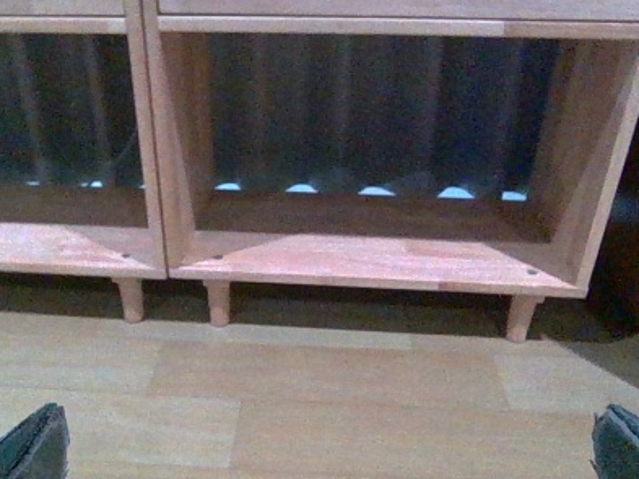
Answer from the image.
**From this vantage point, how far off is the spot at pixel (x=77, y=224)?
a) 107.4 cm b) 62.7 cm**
a

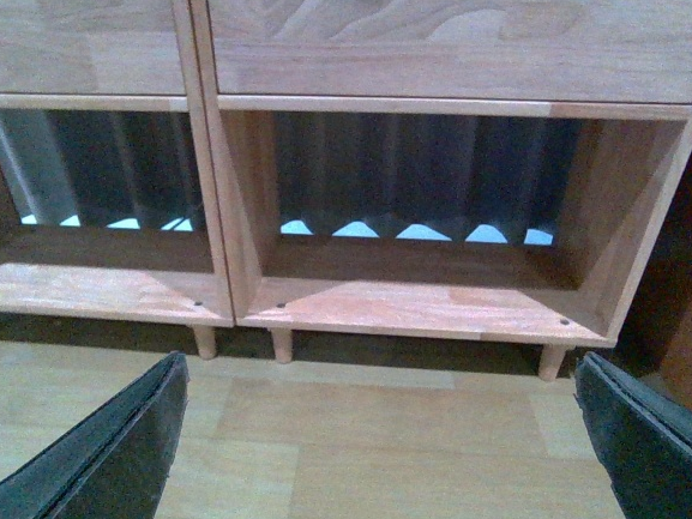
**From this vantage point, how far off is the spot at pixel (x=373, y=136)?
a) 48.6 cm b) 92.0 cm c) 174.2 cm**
b

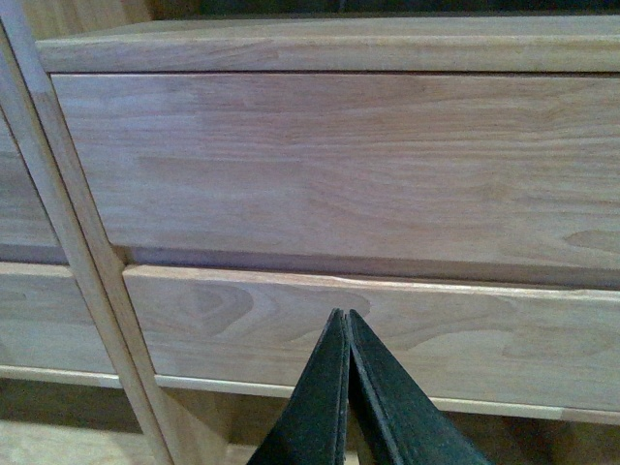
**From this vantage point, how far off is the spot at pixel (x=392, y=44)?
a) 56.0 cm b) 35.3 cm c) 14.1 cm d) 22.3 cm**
d

